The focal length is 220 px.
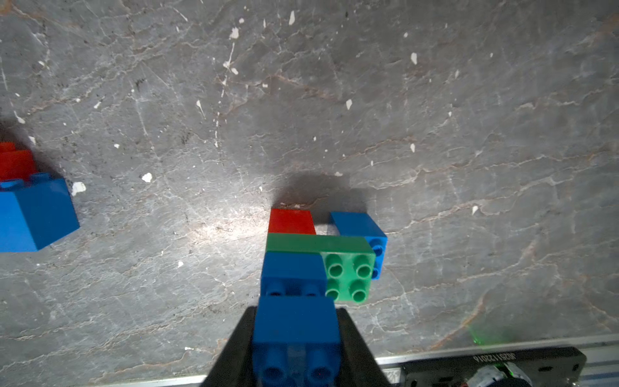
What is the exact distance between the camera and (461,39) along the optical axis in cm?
14.5

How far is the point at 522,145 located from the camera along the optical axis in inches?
6.69

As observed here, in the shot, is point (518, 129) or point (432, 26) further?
point (518, 129)

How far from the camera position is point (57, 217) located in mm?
154

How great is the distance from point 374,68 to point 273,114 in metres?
0.075

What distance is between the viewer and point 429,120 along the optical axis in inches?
6.31

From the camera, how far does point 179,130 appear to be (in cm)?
15.3

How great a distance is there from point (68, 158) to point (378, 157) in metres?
0.226

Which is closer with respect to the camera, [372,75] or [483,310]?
[372,75]

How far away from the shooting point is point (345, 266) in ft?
0.398

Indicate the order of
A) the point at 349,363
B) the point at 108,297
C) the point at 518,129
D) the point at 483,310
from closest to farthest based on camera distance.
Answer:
the point at 349,363 → the point at 518,129 → the point at 108,297 → the point at 483,310

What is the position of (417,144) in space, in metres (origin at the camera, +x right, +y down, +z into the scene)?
(0.091, -0.035, 0.165)

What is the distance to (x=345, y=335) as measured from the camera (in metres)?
0.077

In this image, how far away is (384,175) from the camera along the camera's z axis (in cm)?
17.1

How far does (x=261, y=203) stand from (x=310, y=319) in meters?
0.106

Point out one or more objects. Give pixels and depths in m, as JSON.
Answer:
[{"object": "red brick", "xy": [289, 221], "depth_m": 0.155}, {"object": "long green brick", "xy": [348, 274], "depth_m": 0.123}, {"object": "blue brick", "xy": [297, 334], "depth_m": 0.073}]

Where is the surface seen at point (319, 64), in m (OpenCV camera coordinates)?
(0.014, -0.081, 0.145)

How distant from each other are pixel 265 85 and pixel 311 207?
9.0cm
